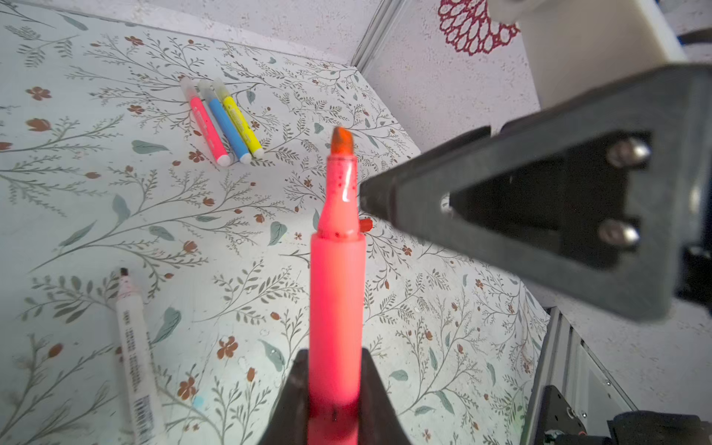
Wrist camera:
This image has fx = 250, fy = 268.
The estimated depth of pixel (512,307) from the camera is 45.5cm.
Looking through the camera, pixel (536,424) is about 33.8cm away.
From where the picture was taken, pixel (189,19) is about 41.9cm away.
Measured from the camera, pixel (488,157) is 7.5cm away.
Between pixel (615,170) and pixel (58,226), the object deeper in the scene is pixel (58,226).
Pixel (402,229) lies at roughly 8.1cm from the camera.
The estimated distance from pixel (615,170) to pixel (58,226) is 32.8cm.
